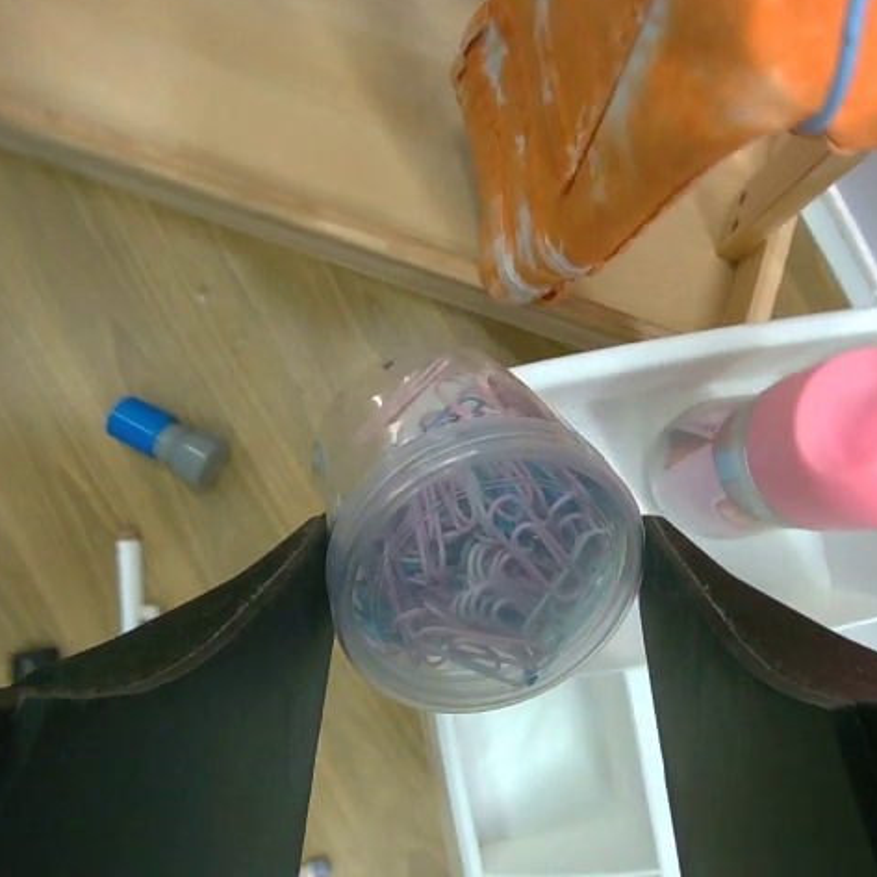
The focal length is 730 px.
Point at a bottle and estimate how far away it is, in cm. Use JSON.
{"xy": [855, 442], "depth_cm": 15.9}
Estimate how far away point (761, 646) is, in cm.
8.1
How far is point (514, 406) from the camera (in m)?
0.138
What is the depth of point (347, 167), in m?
0.483
